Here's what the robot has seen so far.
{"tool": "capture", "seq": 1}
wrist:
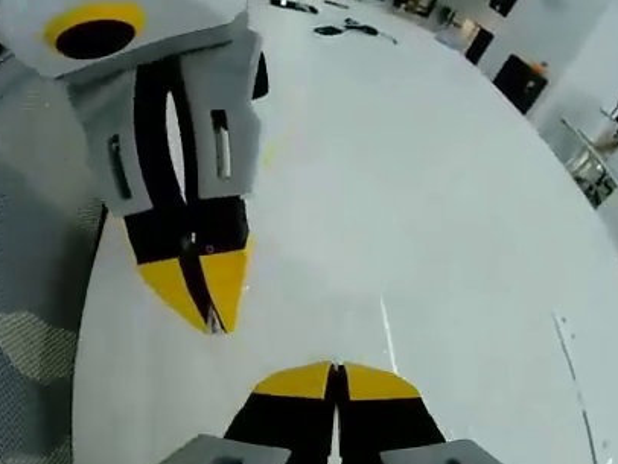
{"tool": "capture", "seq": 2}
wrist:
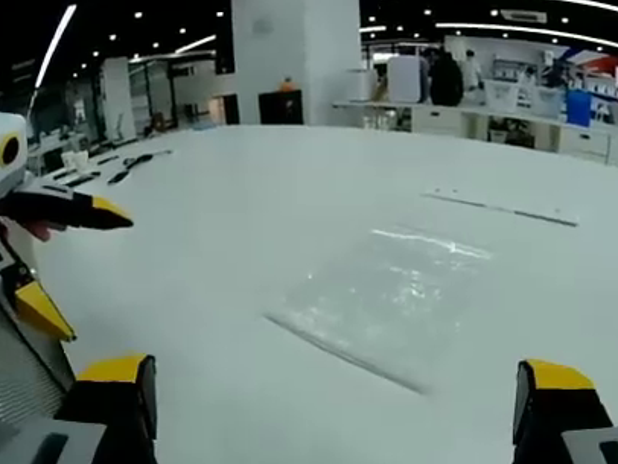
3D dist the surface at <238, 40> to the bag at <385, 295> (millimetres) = 3634
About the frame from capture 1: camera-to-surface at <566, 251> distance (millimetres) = 499
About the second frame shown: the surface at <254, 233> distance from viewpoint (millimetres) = 467
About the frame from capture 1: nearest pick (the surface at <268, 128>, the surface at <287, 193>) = surface at <287, 193>
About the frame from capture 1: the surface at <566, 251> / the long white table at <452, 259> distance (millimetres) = 370
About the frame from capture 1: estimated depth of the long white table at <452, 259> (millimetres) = 366
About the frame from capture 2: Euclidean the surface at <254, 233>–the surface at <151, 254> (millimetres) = 158
